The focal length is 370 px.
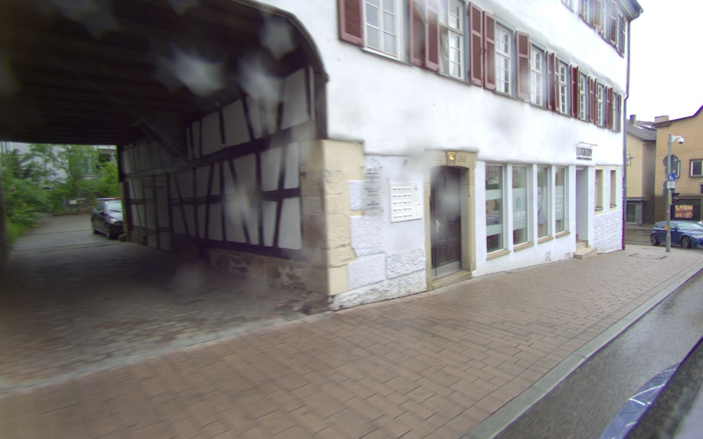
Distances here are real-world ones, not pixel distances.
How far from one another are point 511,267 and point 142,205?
11.5 meters

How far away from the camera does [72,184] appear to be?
26642 millimetres

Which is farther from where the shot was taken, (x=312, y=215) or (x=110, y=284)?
(x=110, y=284)

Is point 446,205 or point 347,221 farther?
point 446,205

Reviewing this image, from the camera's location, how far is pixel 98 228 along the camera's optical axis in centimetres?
1582

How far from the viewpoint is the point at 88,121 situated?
8.75m

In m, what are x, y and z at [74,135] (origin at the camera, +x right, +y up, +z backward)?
(-8.16, 2.39, -10.68)

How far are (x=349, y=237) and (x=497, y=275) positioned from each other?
13.9 feet

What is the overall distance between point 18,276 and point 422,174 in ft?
28.3

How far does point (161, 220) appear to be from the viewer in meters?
10.9

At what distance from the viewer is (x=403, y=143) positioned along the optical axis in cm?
605

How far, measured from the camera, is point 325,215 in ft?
16.8

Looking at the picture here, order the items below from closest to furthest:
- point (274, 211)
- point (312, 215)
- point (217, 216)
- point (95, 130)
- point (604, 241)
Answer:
point (312, 215) → point (274, 211) → point (217, 216) → point (95, 130) → point (604, 241)

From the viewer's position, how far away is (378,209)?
5753mm

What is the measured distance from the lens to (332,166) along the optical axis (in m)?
5.13

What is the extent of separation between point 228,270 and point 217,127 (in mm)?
2907

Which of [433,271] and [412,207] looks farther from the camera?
[433,271]

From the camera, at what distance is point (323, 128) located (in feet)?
16.5

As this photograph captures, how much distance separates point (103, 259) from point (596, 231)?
1608cm

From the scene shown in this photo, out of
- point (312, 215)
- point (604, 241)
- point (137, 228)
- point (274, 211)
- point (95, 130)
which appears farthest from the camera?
point (604, 241)

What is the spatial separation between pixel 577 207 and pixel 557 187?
1369 mm

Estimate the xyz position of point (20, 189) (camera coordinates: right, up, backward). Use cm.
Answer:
(-1603, 138, -1754)

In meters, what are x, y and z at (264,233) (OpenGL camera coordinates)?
(-1.54, -0.24, -6.52)
